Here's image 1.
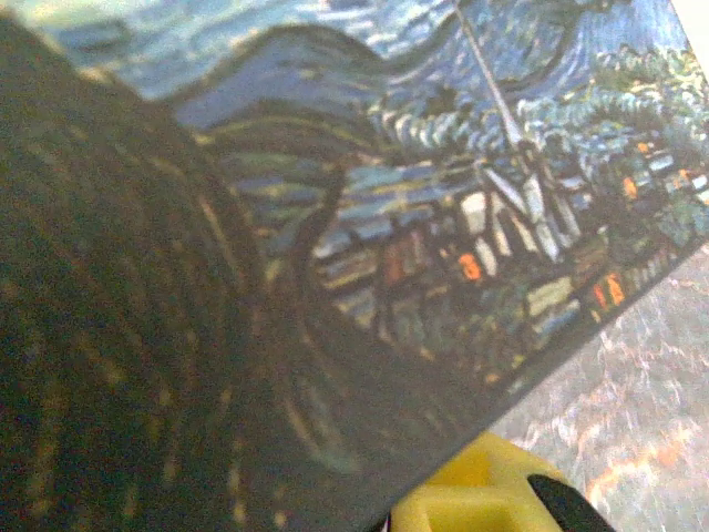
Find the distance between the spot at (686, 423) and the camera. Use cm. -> 19.4
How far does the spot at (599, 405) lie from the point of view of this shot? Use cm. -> 16.7
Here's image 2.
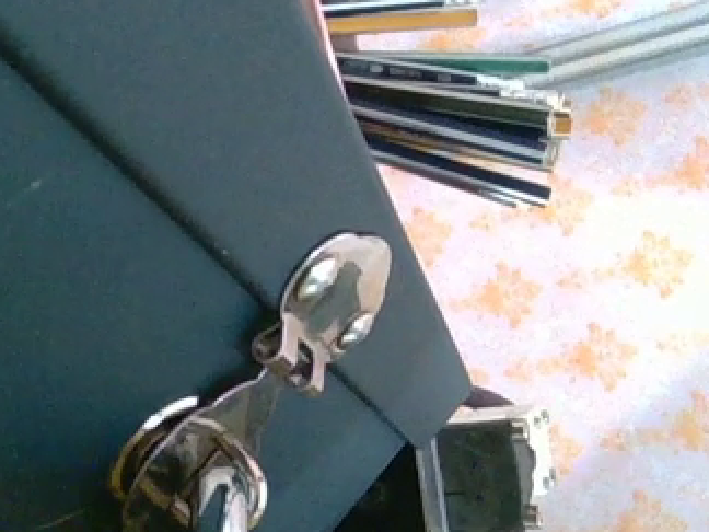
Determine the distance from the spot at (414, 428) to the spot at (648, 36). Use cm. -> 73.8
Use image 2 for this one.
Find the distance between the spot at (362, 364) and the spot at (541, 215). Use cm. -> 71.7
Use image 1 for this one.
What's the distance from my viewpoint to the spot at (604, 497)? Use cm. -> 15.5
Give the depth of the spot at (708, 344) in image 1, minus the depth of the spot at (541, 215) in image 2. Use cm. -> -59.2
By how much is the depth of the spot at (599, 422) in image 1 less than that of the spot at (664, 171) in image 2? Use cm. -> 64.0
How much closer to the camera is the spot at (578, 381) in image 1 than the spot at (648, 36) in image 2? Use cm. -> 65.1
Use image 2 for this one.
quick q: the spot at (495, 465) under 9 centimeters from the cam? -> No.
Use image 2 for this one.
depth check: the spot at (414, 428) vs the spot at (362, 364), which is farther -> spot at (414, 428)
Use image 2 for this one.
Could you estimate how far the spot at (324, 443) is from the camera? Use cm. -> 12.5
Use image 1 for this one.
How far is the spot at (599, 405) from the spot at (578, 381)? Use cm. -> 1.4
